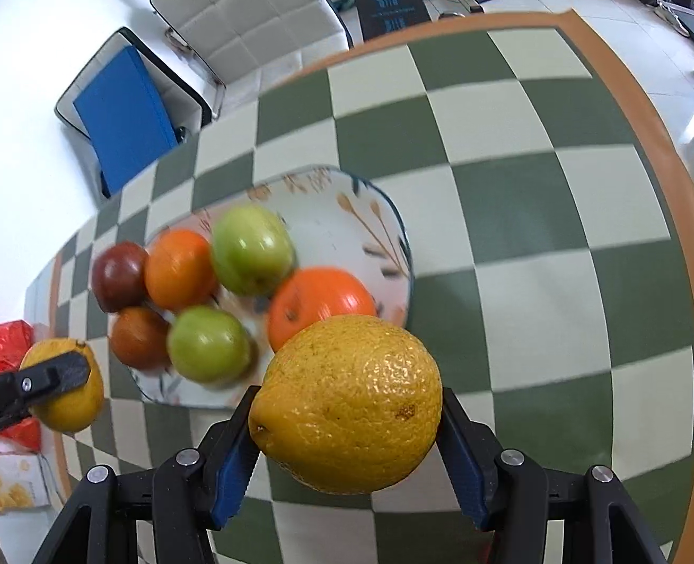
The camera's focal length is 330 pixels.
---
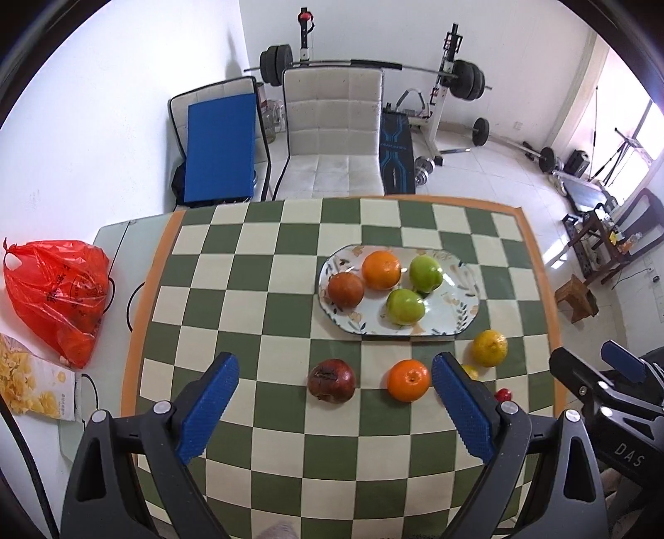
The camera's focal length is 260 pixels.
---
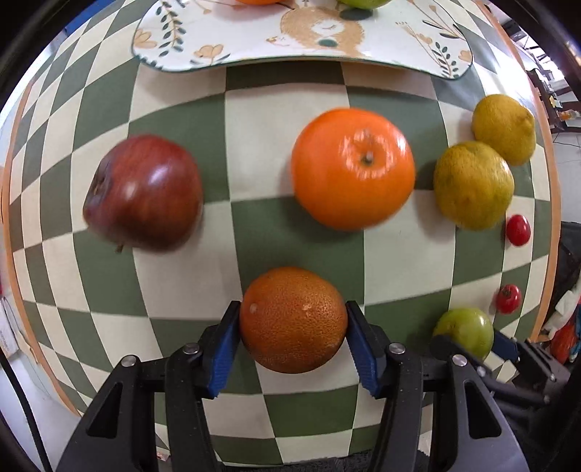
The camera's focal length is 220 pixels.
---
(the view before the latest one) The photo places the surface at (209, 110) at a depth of 29.4 inches.
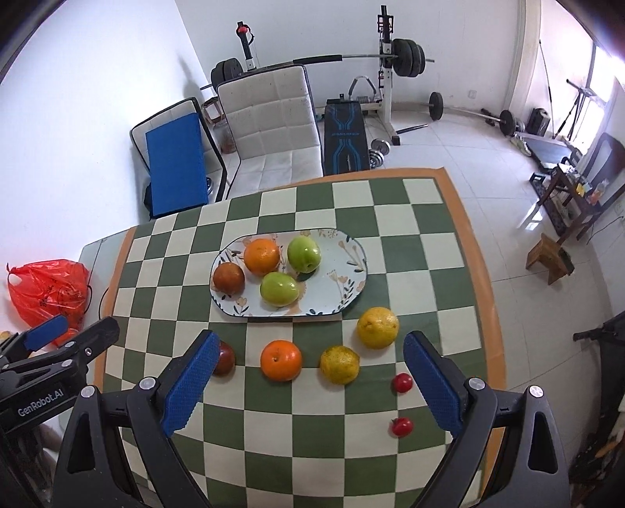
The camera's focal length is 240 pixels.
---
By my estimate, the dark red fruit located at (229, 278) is 14.8 inches from the camera.
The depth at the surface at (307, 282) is 16.0 inches.
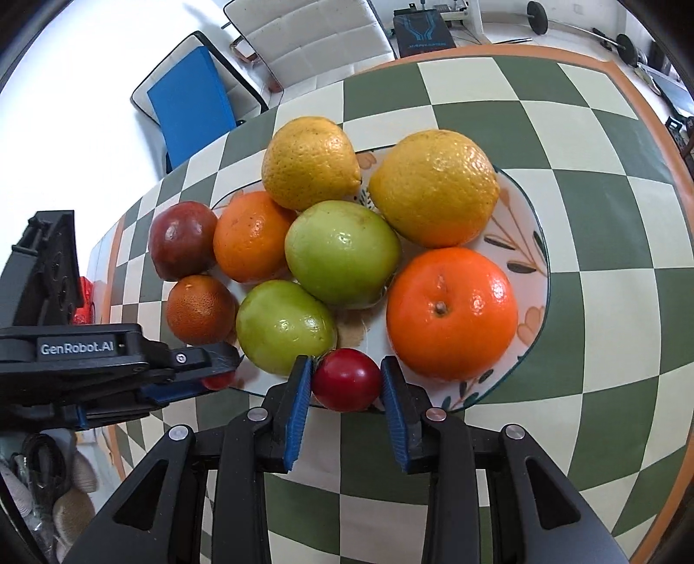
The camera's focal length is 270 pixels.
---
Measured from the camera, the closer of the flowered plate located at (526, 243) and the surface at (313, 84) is the flowered plate located at (526, 243).
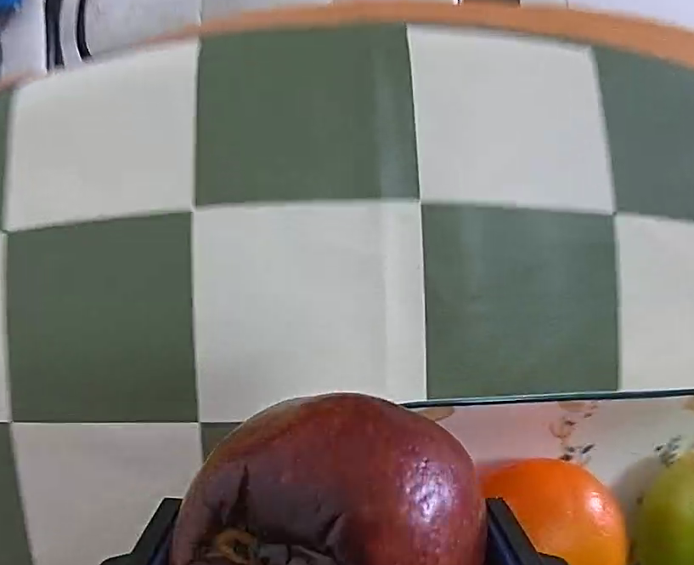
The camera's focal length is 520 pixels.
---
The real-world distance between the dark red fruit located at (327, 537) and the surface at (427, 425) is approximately 1.2 inches.
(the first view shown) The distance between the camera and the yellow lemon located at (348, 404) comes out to 3.2 inches.
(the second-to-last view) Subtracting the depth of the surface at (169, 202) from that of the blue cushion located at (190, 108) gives 11.5 inches.
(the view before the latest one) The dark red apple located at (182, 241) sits 6.3 inches from the camera.
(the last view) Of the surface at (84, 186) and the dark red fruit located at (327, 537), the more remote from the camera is the surface at (84, 186).
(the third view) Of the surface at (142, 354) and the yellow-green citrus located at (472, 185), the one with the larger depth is the surface at (142, 354).
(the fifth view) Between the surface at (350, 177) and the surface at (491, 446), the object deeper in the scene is the surface at (350, 177).
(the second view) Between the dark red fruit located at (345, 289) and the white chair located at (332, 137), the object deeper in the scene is the white chair.
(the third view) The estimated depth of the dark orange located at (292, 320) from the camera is 3.4 inches.
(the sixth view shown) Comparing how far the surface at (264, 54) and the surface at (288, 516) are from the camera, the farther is the surface at (264, 54).
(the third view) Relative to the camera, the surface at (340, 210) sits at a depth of 3.6 inches.
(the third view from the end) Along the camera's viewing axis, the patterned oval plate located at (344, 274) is 15.8 inches out.
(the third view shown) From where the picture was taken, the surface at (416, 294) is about 5.6 inches away.
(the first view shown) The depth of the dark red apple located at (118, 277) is 8.6 inches.
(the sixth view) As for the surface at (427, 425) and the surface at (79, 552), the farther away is the surface at (79, 552).
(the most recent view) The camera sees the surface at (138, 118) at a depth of 7.1 inches.
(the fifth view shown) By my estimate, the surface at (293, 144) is 4.8 inches from the camera.
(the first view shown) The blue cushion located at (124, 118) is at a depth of 27.2 inches.
